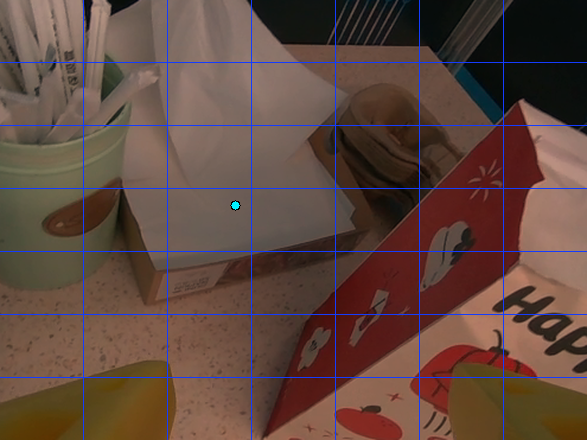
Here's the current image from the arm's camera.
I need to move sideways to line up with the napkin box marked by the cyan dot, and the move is seven centimetres to the left.
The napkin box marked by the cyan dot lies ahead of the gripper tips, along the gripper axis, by thirty-one centimetres.
